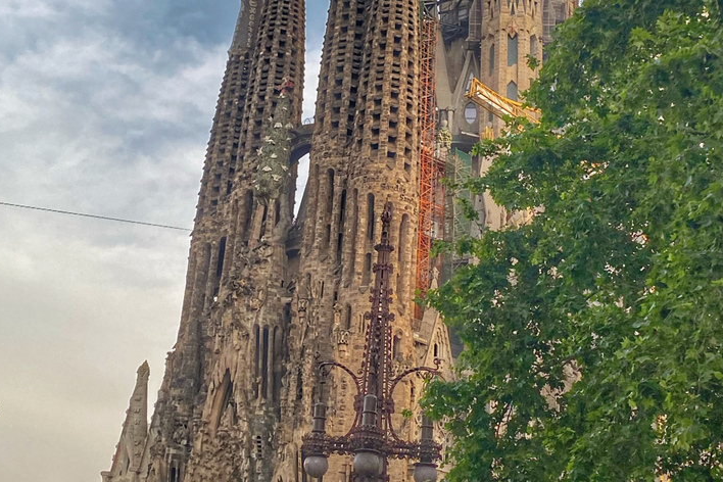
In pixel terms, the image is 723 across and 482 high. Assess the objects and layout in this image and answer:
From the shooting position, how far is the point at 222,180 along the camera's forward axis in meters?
42.3

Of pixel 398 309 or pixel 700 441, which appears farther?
pixel 398 309

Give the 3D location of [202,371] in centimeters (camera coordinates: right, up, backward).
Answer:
(-605, -496, -3847)

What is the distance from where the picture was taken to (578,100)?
1595cm

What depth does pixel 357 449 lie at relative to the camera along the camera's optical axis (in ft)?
44.6

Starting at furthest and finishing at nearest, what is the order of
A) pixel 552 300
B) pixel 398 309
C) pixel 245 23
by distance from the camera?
1. pixel 245 23
2. pixel 398 309
3. pixel 552 300

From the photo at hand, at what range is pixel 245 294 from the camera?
36360 mm

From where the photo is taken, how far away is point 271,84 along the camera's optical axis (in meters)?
41.8

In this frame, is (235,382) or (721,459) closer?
(721,459)

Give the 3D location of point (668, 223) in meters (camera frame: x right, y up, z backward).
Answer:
(3.91, 0.23, -12.87)

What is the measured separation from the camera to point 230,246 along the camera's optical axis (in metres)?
39.0

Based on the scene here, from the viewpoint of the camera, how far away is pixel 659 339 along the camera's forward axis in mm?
11248

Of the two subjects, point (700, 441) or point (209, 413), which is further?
point (209, 413)

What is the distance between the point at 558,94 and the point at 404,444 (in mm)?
6083

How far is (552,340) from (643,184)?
280 centimetres

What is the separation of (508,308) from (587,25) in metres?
4.50

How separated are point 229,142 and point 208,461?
14.5 metres

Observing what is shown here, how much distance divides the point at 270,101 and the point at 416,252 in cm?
1083

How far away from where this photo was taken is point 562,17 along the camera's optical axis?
47782mm

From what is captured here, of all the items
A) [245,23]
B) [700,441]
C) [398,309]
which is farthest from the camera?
[245,23]

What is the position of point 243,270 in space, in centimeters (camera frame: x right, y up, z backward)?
(-435, -107, -3726)

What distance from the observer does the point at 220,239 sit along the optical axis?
1607 inches

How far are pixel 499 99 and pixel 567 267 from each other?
95.3 ft
